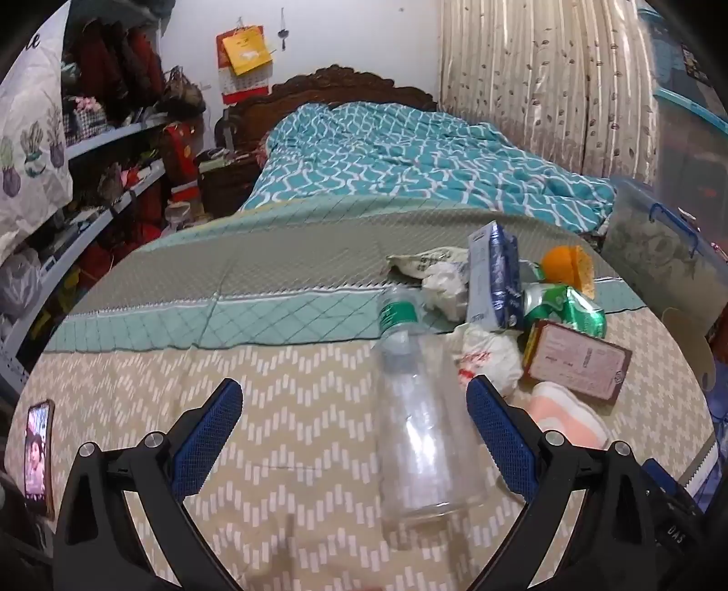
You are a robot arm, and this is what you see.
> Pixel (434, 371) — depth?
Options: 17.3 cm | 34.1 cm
17.3 cm
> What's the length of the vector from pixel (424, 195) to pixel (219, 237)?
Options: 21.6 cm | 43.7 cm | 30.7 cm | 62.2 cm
43.7 cm
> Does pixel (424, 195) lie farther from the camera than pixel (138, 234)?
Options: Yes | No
No
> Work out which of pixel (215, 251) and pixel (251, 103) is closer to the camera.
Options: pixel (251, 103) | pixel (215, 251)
pixel (215, 251)
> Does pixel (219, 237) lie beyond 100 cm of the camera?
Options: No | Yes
No
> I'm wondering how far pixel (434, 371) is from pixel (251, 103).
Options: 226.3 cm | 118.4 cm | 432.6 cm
226.3 cm
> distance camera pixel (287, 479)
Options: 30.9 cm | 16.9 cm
16.9 cm
